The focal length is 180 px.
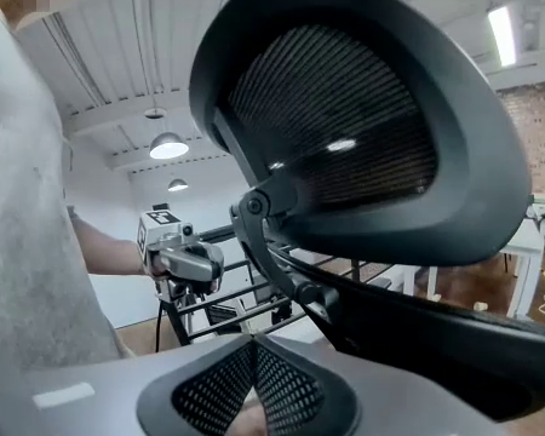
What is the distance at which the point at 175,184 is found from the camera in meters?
4.221

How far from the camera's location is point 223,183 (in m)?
6.089

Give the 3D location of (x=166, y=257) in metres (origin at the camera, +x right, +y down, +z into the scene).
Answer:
(-0.172, 0.060, 0.263)

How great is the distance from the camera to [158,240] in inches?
11.07

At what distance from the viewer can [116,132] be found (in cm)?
257.3

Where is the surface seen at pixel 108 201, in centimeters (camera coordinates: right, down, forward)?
(-333.6, -46.0, 296.6)

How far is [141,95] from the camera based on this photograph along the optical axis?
1.973 metres

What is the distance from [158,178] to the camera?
16.857ft

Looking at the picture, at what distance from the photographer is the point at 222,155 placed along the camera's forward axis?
6006 millimetres

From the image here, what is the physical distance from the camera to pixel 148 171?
4991 millimetres

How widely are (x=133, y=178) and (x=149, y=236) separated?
6.171 meters

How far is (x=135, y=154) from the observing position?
3452 mm

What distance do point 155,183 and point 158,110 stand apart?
4.037 meters

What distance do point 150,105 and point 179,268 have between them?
2913mm

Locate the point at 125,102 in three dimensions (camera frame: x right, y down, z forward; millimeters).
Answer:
(-1952, -1688, 1913)

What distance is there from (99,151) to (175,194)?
9.162 ft
